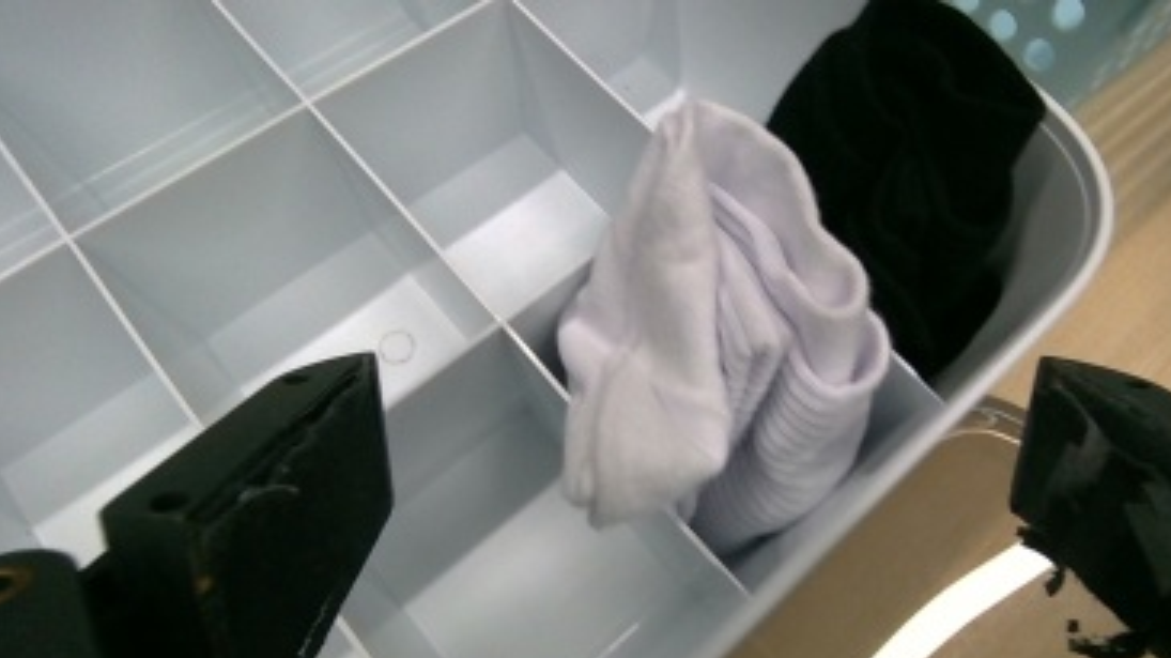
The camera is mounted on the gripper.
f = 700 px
Prompt: Would pulling the rolled white ribbed sock at column 720, row 364 toward the rolled black fabric sock at column 912, row 146 mean dragging it to the left in the image?
A: no
B: yes
Response: A

Prompt: Which way do you tap the rolled white ribbed sock at column 720, row 364, right or left in this view, to close the gap between it and the rolled black fabric sock at column 912, row 146?
A: left
B: right
Response: B

